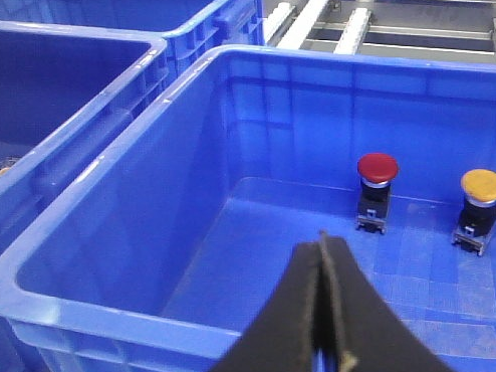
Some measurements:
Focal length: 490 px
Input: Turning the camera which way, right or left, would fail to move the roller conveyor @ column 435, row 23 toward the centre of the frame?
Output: left
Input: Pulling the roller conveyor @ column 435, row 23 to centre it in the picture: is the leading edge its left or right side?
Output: left
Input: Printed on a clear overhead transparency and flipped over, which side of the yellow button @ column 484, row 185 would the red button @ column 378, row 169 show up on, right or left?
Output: right
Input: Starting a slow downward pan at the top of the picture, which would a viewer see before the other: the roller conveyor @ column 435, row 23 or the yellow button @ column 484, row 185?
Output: the roller conveyor
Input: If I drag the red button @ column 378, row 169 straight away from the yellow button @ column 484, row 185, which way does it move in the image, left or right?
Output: left
